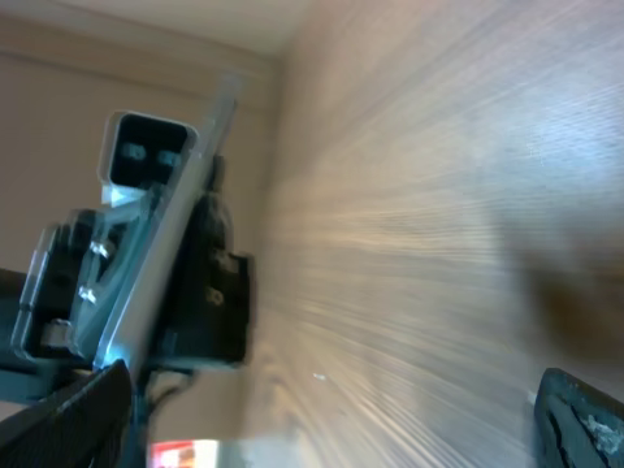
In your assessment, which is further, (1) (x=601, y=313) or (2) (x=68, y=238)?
(2) (x=68, y=238)

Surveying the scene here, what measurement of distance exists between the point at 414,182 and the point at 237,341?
0.634 feet

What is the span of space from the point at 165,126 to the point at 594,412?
0.749ft

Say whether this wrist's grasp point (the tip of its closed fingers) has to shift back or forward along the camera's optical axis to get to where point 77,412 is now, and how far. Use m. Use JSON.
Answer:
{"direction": "back", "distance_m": 0.017}

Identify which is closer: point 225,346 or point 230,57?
point 225,346

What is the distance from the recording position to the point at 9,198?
2.439 ft

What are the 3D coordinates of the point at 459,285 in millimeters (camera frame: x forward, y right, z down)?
(269, 96, 33)

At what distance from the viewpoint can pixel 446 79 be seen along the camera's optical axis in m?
0.303

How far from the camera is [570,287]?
19.3 centimetres

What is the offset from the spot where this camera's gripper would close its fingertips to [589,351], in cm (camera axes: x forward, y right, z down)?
(8.7, 12.0, 1.8)

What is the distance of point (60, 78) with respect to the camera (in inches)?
30.02

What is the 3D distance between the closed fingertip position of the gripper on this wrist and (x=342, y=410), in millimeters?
353

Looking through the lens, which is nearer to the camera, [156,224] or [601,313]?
[156,224]

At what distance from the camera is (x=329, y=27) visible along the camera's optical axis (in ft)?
1.829

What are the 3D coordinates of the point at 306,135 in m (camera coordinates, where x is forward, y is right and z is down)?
(0.615, -0.007, -0.143)

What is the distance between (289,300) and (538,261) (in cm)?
44.0

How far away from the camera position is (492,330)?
0.780 ft

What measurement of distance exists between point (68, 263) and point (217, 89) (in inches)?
27.81

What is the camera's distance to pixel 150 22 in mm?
767

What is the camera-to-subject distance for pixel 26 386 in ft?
0.678

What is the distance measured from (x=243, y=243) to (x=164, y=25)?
0.426 m

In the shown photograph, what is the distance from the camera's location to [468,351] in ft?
0.837

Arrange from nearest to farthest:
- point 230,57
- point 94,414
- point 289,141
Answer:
point 94,414
point 289,141
point 230,57

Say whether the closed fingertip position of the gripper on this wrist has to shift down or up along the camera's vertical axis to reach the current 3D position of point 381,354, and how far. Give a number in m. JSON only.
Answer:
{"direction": "down", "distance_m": 0.068}

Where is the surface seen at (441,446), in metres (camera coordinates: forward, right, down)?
(0.272, 0.085, 0.140)

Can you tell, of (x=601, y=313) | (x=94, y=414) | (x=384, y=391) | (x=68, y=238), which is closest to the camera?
(x=94, y=414)

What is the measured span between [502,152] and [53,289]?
0.246 metres
